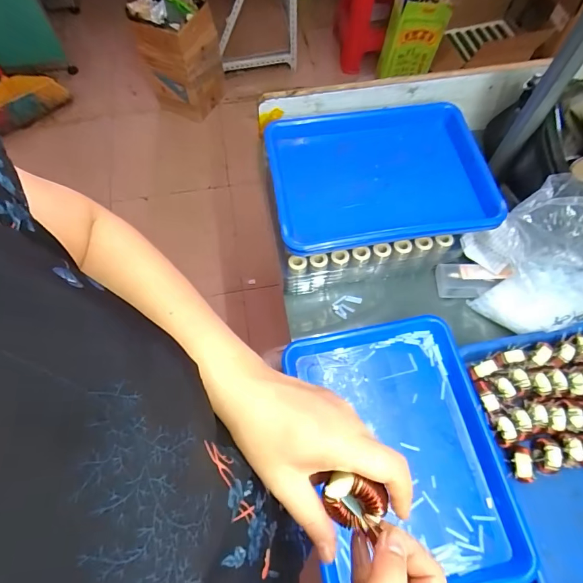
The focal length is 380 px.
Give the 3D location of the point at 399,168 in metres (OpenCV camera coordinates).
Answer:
(0.179, -0.203, 0.630)

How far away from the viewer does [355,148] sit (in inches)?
25.20

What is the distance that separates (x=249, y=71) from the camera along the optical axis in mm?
1713

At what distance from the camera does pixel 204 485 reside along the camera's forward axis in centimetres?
20.5

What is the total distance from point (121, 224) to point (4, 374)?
0.692 ft

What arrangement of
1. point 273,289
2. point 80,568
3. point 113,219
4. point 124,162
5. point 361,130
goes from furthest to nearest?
1. point 124,162
2. point 273,289
3. point 361,130
4. point 113,219
5. point 80,568

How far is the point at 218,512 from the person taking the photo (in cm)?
21.0

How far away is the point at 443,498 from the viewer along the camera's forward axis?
484 mm

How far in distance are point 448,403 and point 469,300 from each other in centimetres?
16.4

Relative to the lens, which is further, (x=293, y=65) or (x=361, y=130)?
(x=293, y=65)

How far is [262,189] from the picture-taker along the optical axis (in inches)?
61.00

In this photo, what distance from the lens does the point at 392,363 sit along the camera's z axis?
0.56 m

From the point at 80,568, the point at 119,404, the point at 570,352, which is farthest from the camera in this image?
the point at 570,352

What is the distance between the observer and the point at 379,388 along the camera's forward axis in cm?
54.7

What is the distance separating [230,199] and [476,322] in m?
1.19

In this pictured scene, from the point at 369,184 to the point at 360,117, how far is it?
119 mm

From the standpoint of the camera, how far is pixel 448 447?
50.9 cm

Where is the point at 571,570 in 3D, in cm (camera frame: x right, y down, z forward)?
(33.4, 33.3, 45.5)

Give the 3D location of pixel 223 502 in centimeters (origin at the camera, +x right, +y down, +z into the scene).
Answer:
(-3.8, 11.8, 21.4)

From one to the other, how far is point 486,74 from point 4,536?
0.77m

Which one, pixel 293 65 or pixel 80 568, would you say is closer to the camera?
pixel 80 568

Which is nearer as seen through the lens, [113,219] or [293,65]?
[113,219]

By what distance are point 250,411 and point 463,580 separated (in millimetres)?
390
